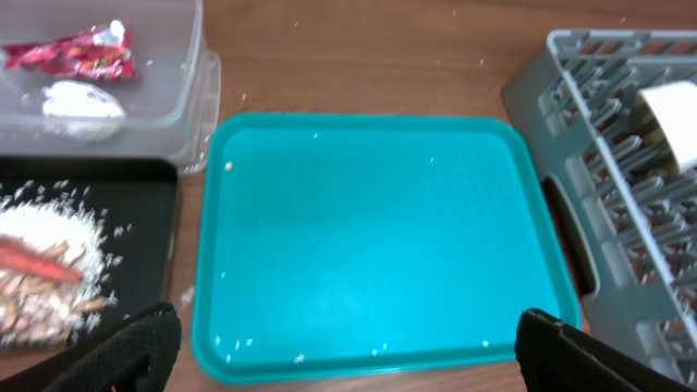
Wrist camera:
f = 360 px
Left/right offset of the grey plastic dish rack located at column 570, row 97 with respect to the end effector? 26.2 centimeters to the right.
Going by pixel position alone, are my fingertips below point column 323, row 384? No.
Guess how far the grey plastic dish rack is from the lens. 41.8 centimeters.
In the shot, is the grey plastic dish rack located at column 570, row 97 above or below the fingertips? Above.
